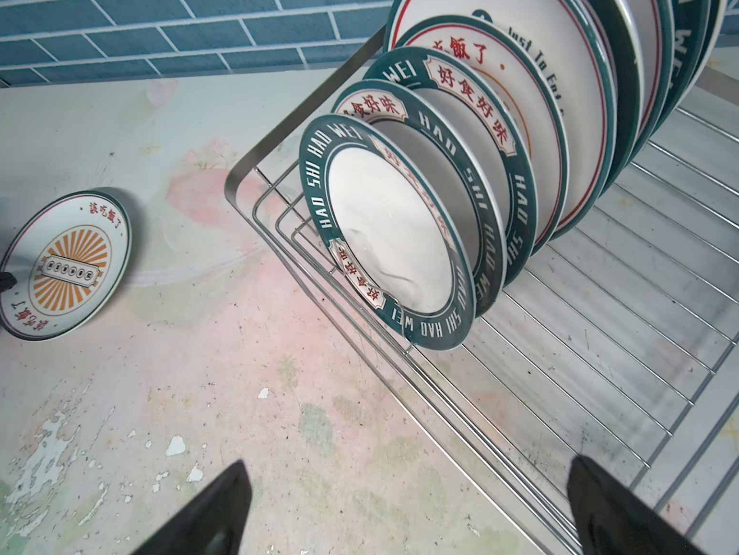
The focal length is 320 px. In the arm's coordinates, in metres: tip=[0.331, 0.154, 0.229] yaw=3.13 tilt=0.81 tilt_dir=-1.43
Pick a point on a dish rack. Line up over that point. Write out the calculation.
Dish rack: pixel (587, 366)
Spot straight below the gripper: (437, 431)
Gap right in the image ≈ 0.138 m
Gap up in the image ≈ 0.054 m
Image right, in the arm's axes = (cos(yaw), sin(yaw)) = (cos(3.13), sin(3.13)) = (-1.000, 0.012)
Image up, in the arm's axes = (-sin(yaw), cos(yaw)) = (-0.012, -1.000)
Move = gap right * image right + gap up * image up = 0.138 * (-1.000, 0.012) + 0.054 * (-0.012, -1.000) = (-0.139, -0.052) m
New position = tip + move = (0.331, 0.154) + (-0.139, -0.052) = (0.192, 0.102) m
Distance to move = sqrt((-0.139)^2 + (-0.052)^2) = 0.148 m
Lined up before moving (within 0.02 m)? 0.148 >= 0.02, so no
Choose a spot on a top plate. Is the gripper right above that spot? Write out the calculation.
Top plate: pixel (543, 18)
Spot straight below the gripper: (437, 431)
Gap right in the image ≈ 0.075 m
Gap up in the image ≈ 0.210 m
Image right, in the arm's axes = (cos(yaw), sin(yaw)) = (cos(3.13), sin(3.13)) = (-1.000, 0.012)
Image up, in the arm's axes = (-sin(yaw), cos(yaw)) = (-0.012, -1.000)
Move = gap right * image right + gap up * image up = 0.075 * (-1.000, 0.012) + 0.210 * (-0.012, -1.000) = (-0.078, -0.209) m
New position = tip + move = (0.331, 0.154) + (-0.078, -0.209) = (0.253, -0.055) m
Distance to move = sqrt((-0.078)^2 + (-0.209)^2) = 0.223 m
Lined up (within 0.02 m)? 0.223 >= 0.02, so no
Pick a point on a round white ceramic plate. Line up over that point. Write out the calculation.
Round white ceramic plate: pixel (383, 222)
Spot straight below the gripper: (437, 431)
Gap right in the image ≈ -0.032 m
Gap up in the image ≈ 0.146 m
Image right, in the arm's axes = (cos(yaw), sin(yaw)) = (cos(3.13), sin(3.13)) = (-1.000, 0.012)
Image up, in the arm's axes = (-sin(yaw), cos(yaw)) = (-0.012, -1.000)
Move = gap right * image right + gap up * image up = -0.032 * (-1.000, 0.012) + 0.146 * (-0.012, -1.000) = (0.030, -0.146) m
New position = tip + move = (0.331, 0.154) + (0.030, -0.146) = (0.361, 0.008) m
Distance to move = sqrt(0.030^2 + (-0.146)^2) = 0.149 m
Lined up before moving (within 0.02 m)? 0.149 >= 0.02, so no
